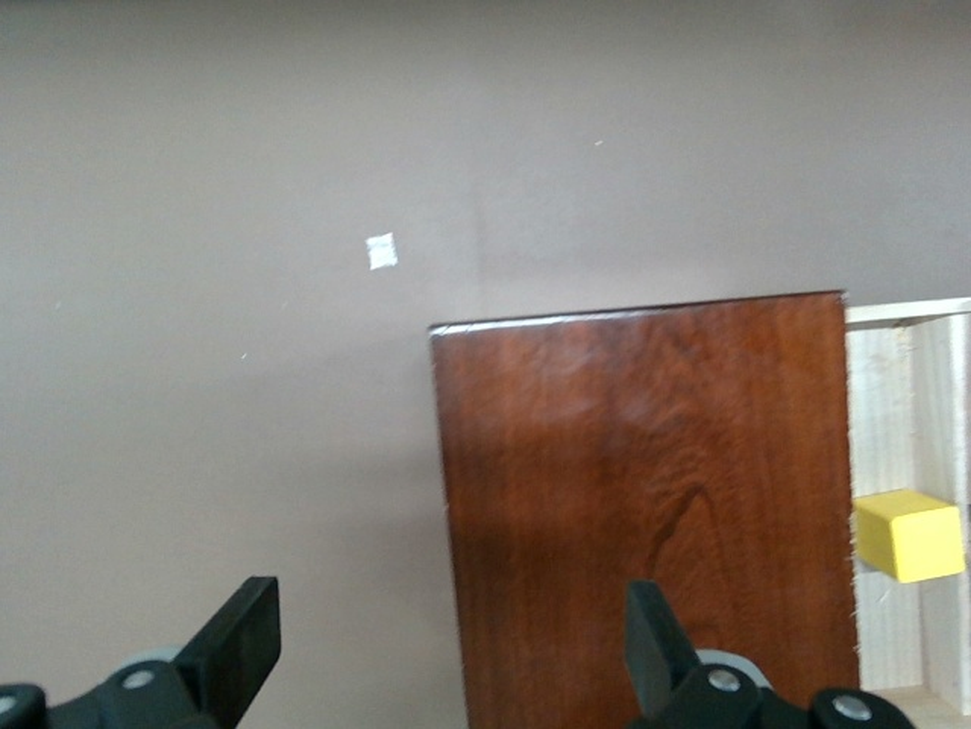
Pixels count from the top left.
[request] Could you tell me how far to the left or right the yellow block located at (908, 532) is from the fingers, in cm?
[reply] Right by 30.4 cm
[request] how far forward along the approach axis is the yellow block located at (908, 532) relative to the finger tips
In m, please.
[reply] 0.240 m
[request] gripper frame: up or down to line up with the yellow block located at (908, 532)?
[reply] Down
